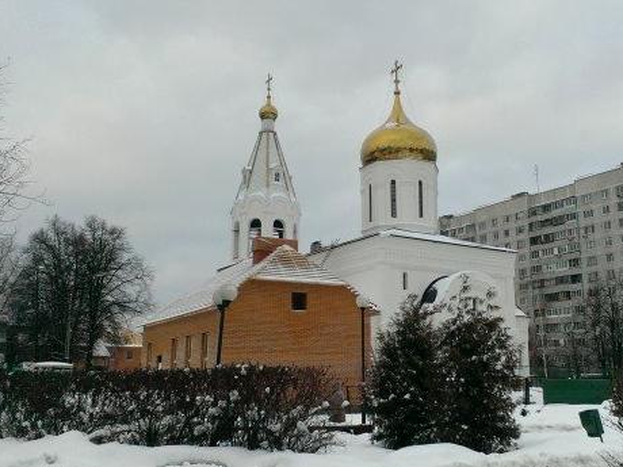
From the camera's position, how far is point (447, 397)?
11.9 meters

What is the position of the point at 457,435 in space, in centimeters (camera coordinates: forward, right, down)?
(1174, 240, 333)

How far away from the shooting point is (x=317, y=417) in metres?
11.3

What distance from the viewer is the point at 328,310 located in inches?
863

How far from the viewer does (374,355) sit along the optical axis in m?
14.1

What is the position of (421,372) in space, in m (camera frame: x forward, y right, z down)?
(12.27, 1.90, 2.40)

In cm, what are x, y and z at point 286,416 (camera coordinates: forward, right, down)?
(1049, -36, 267)

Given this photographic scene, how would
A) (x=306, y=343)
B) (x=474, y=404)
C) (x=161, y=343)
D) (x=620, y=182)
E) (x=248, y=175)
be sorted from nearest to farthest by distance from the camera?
(x=474, y=404) < (x=306, y=343) < (x=161, y=343) < (x=248, y=175) < (x=620, y=182)

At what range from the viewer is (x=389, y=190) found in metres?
36.2

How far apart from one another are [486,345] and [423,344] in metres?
1.11

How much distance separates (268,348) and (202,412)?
1039 cm

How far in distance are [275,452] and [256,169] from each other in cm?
2671

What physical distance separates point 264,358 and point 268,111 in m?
19.5

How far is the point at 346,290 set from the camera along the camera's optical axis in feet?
73.3

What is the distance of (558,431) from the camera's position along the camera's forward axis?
15126 mm

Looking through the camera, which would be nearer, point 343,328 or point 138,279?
point 343,328

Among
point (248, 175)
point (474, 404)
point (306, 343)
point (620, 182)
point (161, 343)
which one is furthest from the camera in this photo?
point (620, 182)

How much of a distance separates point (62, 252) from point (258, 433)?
2999 centimetres

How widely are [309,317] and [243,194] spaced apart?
15.3 m

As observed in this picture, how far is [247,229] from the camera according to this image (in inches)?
1384

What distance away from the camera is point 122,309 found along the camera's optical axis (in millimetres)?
38104

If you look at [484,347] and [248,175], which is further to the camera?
[248,175]

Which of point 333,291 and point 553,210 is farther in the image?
point 553,210
